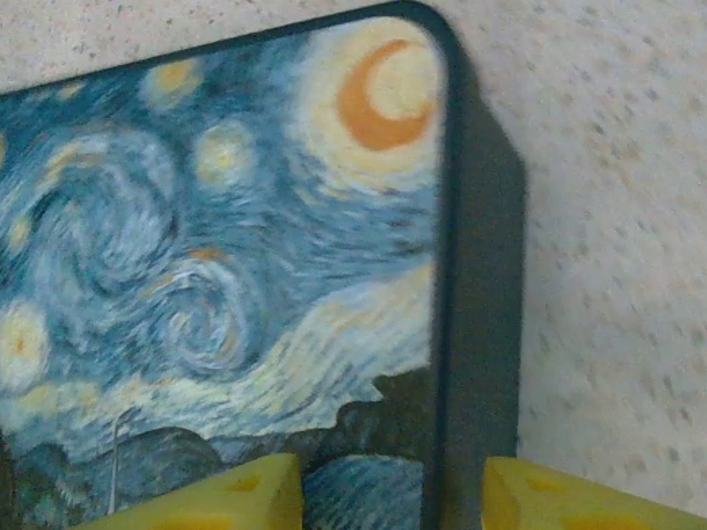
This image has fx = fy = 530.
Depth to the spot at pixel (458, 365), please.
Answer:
The camera is 95 mm from the spot at pixel (458, 365).
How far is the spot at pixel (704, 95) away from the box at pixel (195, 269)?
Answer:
That's roughly 136 mm.
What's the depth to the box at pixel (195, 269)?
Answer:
Maybe 117 mm.
